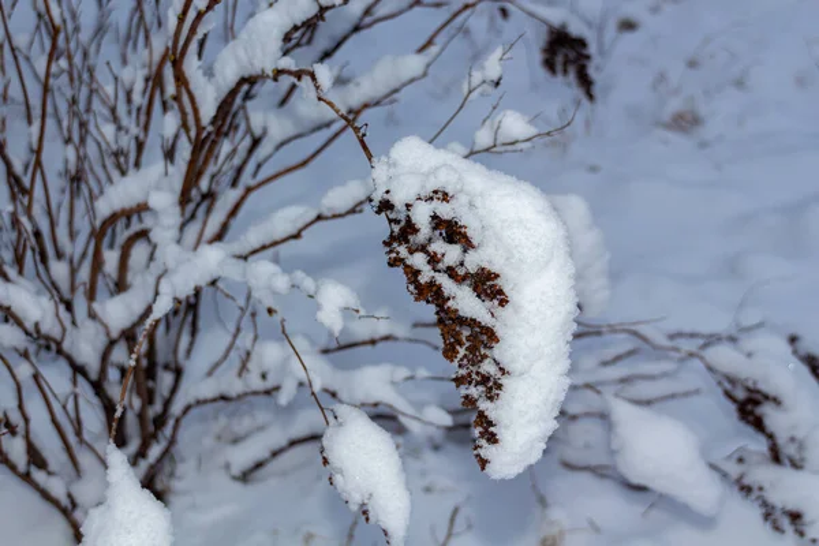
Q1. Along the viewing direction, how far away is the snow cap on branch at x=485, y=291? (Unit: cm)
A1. Around 46.3 centimeters.

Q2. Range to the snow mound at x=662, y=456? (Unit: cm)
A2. Around 73.3 centimeters.

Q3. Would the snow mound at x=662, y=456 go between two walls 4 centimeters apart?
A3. No.

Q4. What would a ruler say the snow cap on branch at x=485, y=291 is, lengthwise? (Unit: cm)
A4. Around 16.3 centimeters.

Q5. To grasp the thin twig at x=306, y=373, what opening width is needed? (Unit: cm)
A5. Around 0.3 centimeters.

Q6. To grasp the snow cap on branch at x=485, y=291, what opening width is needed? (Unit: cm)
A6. Around 7.6 centimeters.

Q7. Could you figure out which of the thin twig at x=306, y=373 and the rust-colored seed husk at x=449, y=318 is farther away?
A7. The thin twig.

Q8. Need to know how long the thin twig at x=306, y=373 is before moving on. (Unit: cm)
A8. Around 6.4 centimeters.

